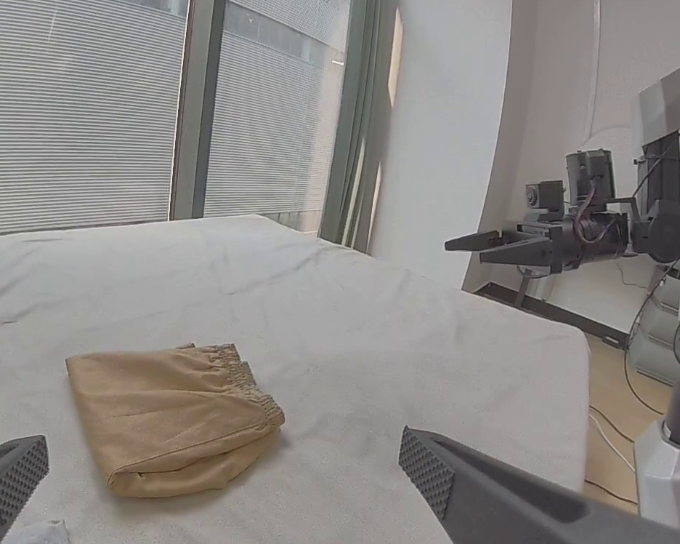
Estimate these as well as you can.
Operator: Estimate the real-world distance between the spot at pixel column 91, row 217 and the spot at pixel column 83, row 97. Use feet.
Robot: about 1.5 feet
Operator: Estimate the real-world distance between the spot at pixel column 340, row 186 and the spot at pixel column 381, row 402. Use feet.
Robot: about 5.7 feet
Operator: Estimate the real-world distance between the spot at pixel column 163, row 256 and the spot at pixel column 301, row 76. Use feet.
Robot: about 4.5 feet
Operator: What distance separates the spot at pixel column 301, row 76 from the camera? Use feet.
Robot: about 6.2 feet
